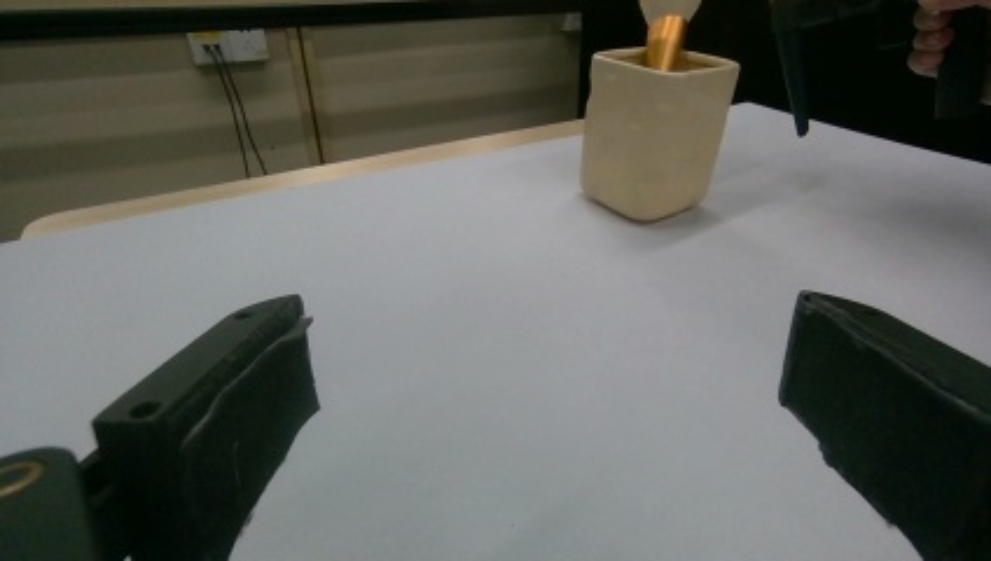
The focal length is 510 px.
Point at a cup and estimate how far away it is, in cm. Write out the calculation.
Location: (655, 113)
Opposite edges: (646, 221), (664, 73)
Apparent size = sqrt((664 - 646)**2 + (221 - 73)**2) = 149 px
True size ~ 10.3 cm
Depth = focal length * true size / apparent size = 510 * 10.3 / 149 = 35.3 cm
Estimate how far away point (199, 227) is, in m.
0.36
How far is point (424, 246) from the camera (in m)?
0.35
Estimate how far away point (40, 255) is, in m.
0.33
